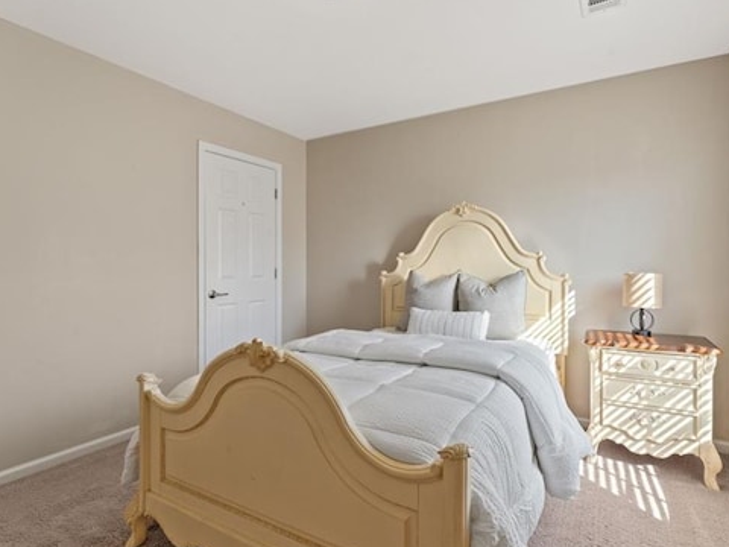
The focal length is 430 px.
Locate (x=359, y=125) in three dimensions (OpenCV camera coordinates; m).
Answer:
(-0.03, -1.32, 3.81)

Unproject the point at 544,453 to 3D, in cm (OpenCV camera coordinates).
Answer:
(74, 73, 171)

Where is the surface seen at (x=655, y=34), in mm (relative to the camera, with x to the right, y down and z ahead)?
(1631, -1342, 2207)

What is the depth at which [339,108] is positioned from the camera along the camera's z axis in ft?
11.3

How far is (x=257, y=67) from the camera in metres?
2.81

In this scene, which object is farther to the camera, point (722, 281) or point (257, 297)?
point (257, 297)

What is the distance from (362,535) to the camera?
1269 mm

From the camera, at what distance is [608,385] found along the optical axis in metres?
2.39

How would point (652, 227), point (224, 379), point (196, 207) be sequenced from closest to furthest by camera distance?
point (224, 379) < point (652, 227) < point (196, 207)

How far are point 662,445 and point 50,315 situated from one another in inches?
137

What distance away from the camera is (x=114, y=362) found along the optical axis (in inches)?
116

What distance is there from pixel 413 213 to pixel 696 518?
8.60 feet

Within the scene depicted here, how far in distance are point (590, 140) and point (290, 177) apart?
2.61 meters

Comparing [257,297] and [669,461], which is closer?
[669,461]

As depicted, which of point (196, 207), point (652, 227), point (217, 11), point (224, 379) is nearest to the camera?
point (224, 379)

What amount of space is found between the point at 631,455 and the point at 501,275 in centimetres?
135

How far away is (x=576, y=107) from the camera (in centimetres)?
286

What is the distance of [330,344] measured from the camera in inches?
93.0

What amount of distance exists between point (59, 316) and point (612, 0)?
3.40 m

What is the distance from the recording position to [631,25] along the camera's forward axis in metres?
2.14

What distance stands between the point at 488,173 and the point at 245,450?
2.57 meters

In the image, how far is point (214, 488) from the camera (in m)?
1.63

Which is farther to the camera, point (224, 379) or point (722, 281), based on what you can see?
point (722, 281)
